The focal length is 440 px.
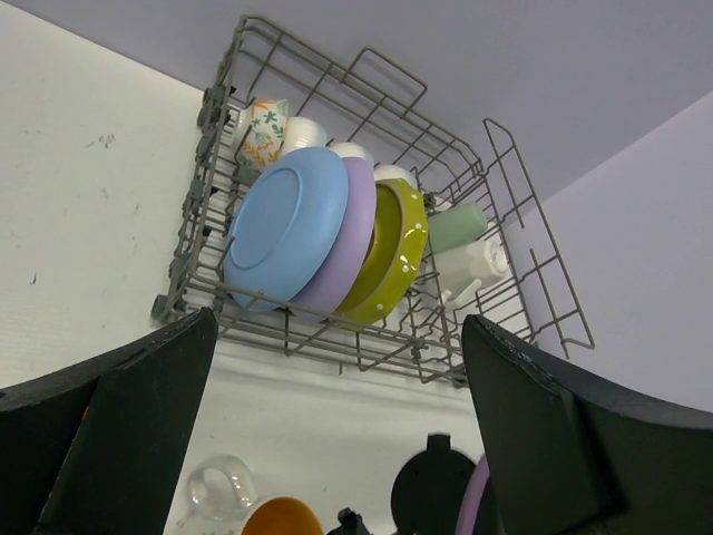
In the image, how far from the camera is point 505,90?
0.763 metres

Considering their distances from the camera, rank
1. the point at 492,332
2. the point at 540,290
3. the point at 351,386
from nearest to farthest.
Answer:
the point at 492,332, the point at 351,386, the point at 540,290

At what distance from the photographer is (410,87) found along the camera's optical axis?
73.8cm

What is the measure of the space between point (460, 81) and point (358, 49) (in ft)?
0.617

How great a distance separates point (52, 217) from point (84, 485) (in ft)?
1.619

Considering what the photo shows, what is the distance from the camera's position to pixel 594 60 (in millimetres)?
726

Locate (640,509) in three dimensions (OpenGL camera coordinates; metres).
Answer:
(0.040, -0.034, -0.061)

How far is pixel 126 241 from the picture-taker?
0.510 meters

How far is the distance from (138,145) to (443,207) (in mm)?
599

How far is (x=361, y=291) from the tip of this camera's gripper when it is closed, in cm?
33.5

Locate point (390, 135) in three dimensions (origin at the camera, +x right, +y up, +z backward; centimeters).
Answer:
(6.7, 25.3, -81.7)

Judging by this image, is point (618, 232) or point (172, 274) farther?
point (618, 232)

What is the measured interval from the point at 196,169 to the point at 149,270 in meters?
0.134

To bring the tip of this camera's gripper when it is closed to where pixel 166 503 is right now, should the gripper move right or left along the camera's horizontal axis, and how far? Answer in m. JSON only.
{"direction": "left", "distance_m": 0.044}

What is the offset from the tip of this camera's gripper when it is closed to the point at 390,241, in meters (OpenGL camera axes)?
(0.045, 0.050, -0.331)

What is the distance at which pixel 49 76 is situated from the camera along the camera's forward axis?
55.1 cm

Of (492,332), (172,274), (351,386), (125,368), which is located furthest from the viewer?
(351,386)

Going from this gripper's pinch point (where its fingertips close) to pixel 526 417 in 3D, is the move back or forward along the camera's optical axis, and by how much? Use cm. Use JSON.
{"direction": "back", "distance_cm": 5.4}

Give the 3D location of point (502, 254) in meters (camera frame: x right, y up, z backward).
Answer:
(0.235, 0.025, -0.692)

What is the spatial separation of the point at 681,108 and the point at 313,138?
2.439ft

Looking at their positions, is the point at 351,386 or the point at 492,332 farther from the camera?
the point at 351,386

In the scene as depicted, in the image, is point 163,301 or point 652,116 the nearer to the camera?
point 163,301

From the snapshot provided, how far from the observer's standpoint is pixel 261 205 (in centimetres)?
48.6

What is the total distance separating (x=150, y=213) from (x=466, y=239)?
0.482 m

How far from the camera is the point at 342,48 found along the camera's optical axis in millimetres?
668

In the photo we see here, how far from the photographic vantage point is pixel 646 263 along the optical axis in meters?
0.836

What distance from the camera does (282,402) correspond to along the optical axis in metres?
0.529
